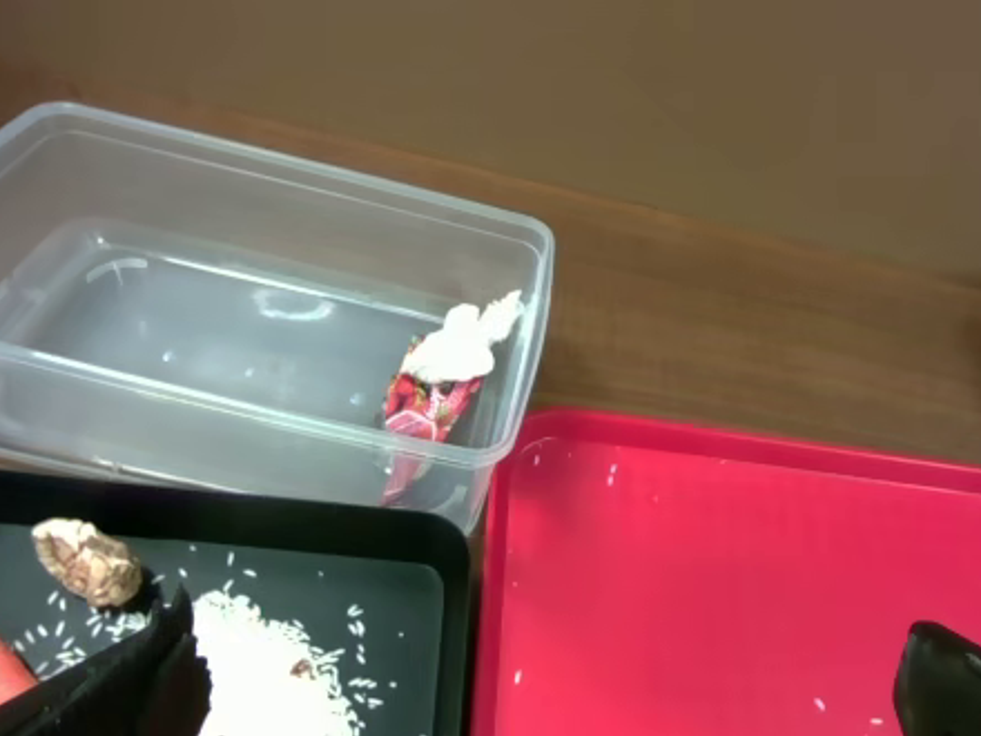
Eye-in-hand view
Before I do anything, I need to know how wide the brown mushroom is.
Around 1.3 in
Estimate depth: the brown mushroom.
Around 13.5 in
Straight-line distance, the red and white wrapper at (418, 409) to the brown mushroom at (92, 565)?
Around 7.4 in
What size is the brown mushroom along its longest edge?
Around 2.2 in
